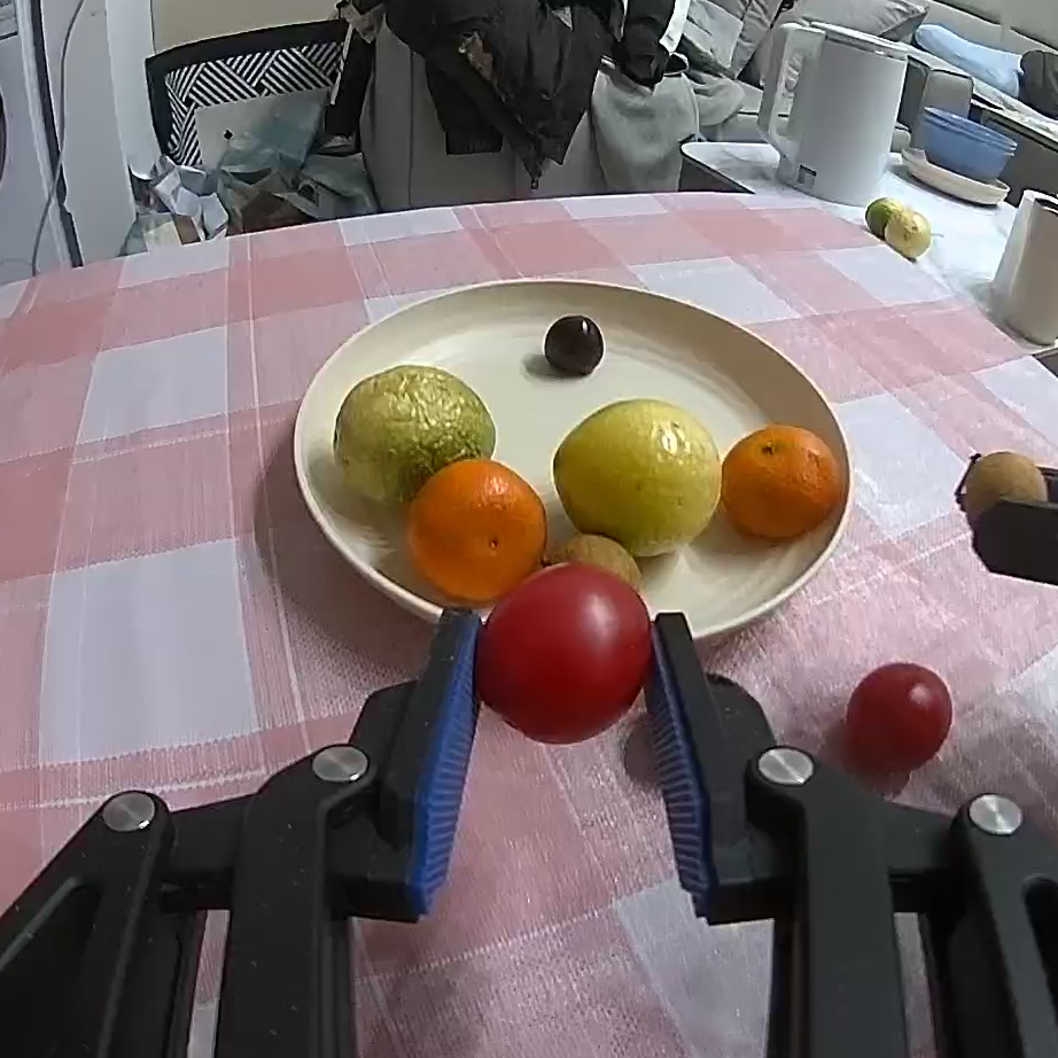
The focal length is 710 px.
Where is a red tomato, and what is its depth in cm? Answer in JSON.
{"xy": [566, 653], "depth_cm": 9.2}
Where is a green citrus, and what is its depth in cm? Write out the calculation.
Pixel: (413, 432)
Endpoints: (343, 474), (470, 388)
Size in the image = √((470 - 343)² + (474 - 388)²) = 153 px
True size ≈ 5.0 cm
Depth = focal length × true size / size in the image = 710 × 5.0 / 153 = 23.2 cm
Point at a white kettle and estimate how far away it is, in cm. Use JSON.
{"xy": [847, 114], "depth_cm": 81.0}
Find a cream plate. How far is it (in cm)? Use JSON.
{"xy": [767, 372], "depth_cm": 29.2}
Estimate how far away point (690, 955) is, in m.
0.140
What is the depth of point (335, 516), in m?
0.228
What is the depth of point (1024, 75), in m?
1.656
